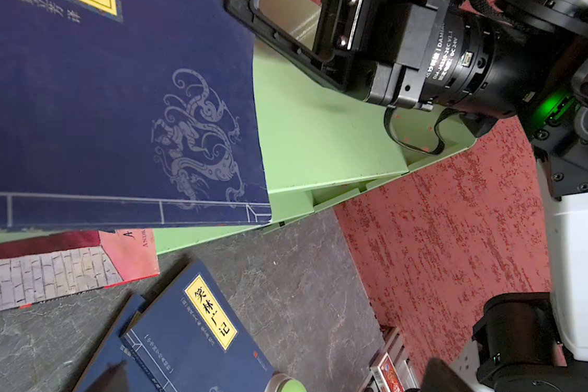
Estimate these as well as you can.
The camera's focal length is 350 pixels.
<question>Suppose the blue book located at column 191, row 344 gets nudged to the right in the picture; would it end up more centred?</question>
<answer>yes</answer>
<question>If only the left half of the picture were kept, would the blue book be cropped out?</question>
<answer>no</answer>
